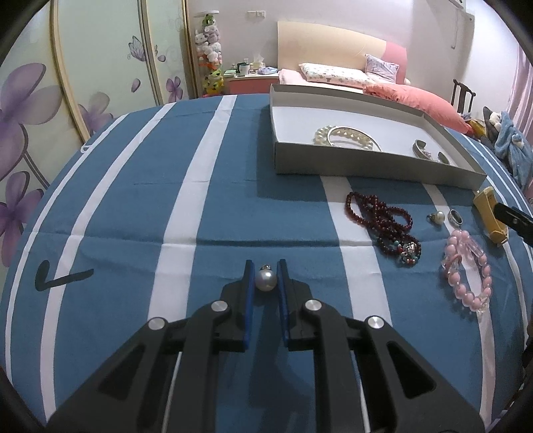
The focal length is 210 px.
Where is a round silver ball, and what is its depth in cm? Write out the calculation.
Position in the image: (265, 278)
Edges: (258, 270), (272, 289)
Size in the image = sqrt((272 - 258)^2 + (289 - 270)^2) = 24 px
True size: about 1.4 cm
Distance = focal length * true size / size in the image = 210 * 1.4 / 24 = 12.2 cm
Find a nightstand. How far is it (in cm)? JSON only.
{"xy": [252, 83], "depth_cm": 154.9}
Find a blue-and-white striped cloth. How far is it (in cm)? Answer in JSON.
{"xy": [167, 200], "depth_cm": 17.0}
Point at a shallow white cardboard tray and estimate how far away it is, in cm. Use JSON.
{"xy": [300, 110], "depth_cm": 29.0}
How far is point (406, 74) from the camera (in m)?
1.538
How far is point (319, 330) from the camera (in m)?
0.061
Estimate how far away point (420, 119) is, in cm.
29.8
